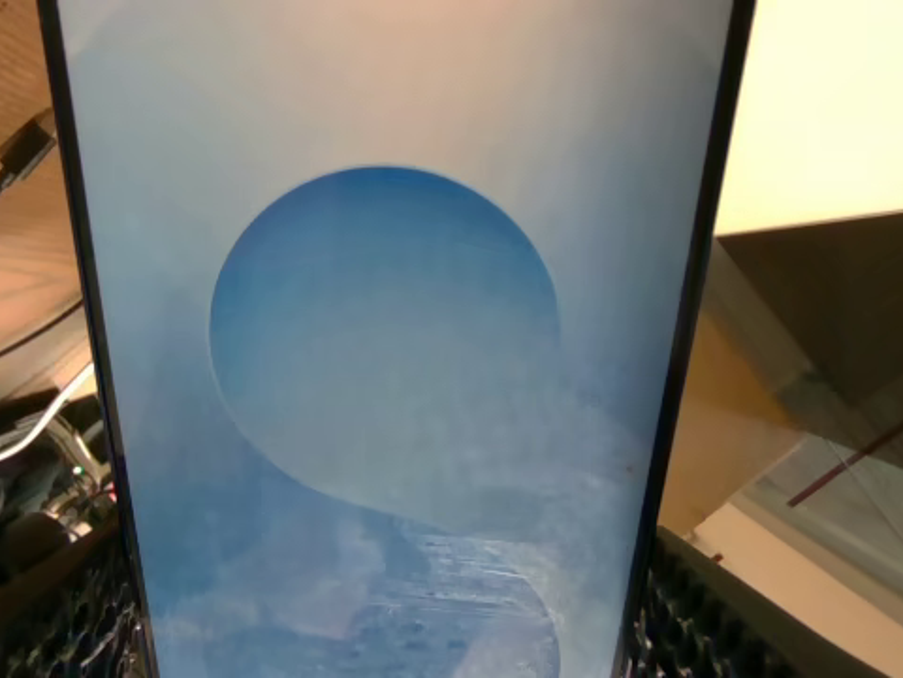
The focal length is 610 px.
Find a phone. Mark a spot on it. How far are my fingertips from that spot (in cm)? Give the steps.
Where the fingertips would meet: pixel (383, 556), depth ≈ 9.5 cm
Phone: pixel (396, 181), depth ≈ 6.8 cm
Forward = object depth − fingertip depth = 6.8 − 9.5 = -2.7 cm
Right of the fingertips ≈ 0.2 cm
Down from the fingertips ≈ -5.1 cm
Straight-line distance = √(forward² + right² + down²) = √((-2.7)² + 0.2² + (-5.1)²) = 5.8 cm
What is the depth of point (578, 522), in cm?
8.2
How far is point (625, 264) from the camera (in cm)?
7.1
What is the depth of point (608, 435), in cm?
7.8
